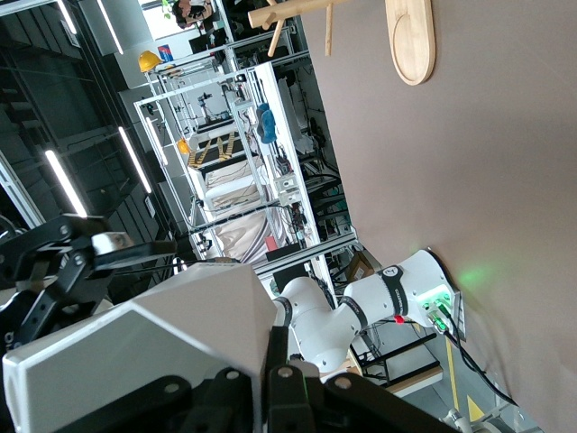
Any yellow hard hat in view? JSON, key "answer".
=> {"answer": "yes"}
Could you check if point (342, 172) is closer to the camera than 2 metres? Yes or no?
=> Yes.
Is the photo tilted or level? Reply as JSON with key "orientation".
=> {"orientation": "tilted"}
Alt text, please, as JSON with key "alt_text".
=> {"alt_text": "Tilted wrist-camera view of a workshop, with a white robot arm beside a plain tan surface, a light wooden tray-like object at the top, and metal racks behind."}
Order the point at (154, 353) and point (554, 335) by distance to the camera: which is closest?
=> The point at (154, 353).
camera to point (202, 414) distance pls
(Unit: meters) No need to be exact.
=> 0.09 metres.
